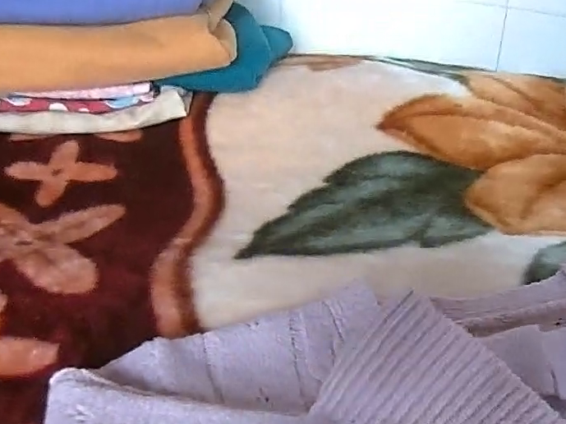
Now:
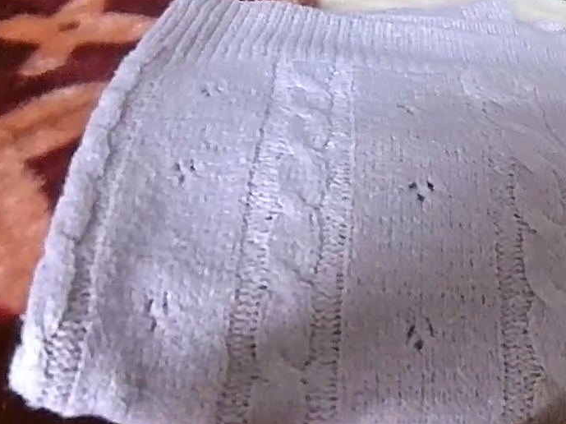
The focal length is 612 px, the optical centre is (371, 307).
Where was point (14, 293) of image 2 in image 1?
out of view
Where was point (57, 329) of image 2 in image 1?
out of view
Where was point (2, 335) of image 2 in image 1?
out of view
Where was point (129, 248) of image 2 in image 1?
out of view
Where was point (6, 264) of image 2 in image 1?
out of view
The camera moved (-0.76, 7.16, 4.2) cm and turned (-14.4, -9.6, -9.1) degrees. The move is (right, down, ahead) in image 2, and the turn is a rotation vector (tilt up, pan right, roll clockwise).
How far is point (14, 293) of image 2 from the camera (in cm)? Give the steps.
Same point in image 1: out of view, so can't triangulate
Depth ≈ 17.6 cm
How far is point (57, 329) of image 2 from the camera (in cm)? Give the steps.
Same point in image 1: out of view, so can't triangulate
Depth ≈ 13.3 cm
